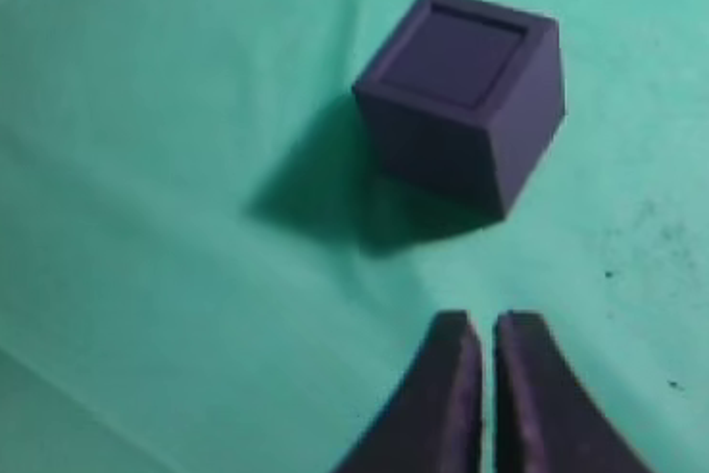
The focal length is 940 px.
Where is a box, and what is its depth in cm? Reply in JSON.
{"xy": [460, 99], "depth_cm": 46.0}
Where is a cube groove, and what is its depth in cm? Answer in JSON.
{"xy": [460, 50], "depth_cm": 48.2}
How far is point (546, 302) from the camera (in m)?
0.471
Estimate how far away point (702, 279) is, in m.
0.469
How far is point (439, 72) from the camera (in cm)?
47.4
